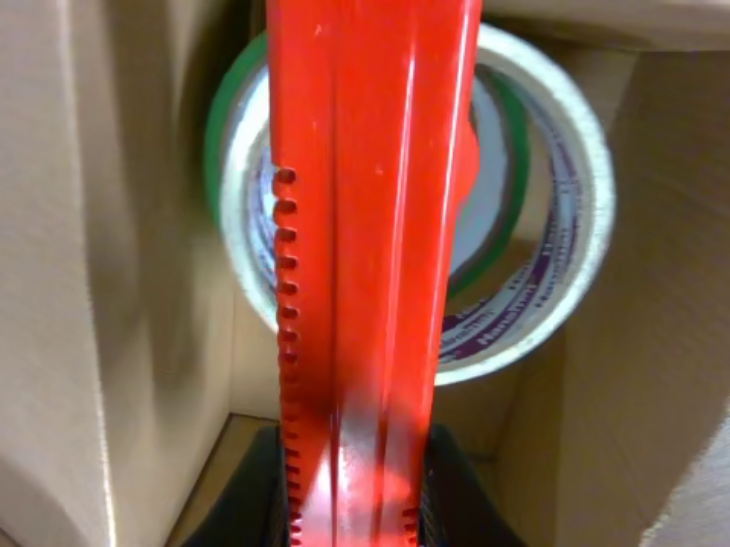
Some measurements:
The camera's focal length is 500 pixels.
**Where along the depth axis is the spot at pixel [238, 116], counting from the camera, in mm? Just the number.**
120

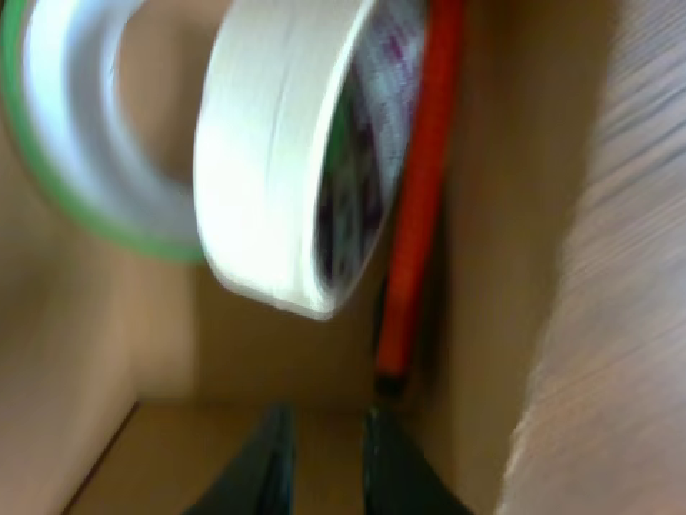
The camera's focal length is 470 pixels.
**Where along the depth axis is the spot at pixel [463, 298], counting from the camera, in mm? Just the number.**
147

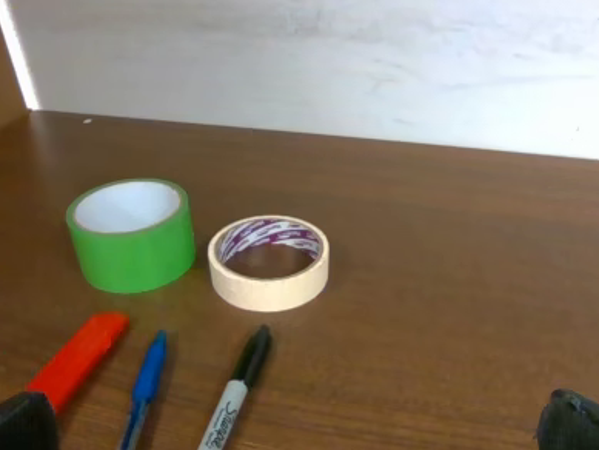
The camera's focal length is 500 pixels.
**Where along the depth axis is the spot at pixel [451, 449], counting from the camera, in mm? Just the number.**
256

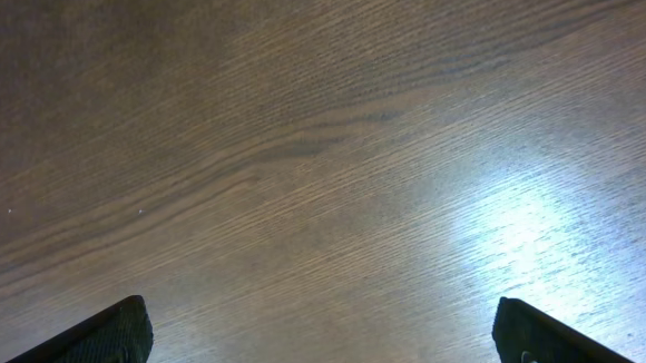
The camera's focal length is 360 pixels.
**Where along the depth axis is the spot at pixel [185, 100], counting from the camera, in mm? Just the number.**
226

